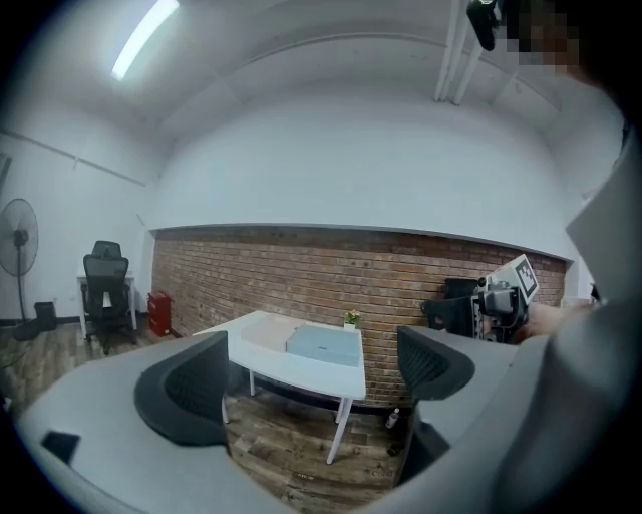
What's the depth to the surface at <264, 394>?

Roughly 1009 mm.

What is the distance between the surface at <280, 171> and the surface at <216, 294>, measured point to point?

They're about 1253 mm apart.

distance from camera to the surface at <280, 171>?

Close to 1056 mm.

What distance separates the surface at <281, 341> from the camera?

It's roughly 616 mm from the lens.

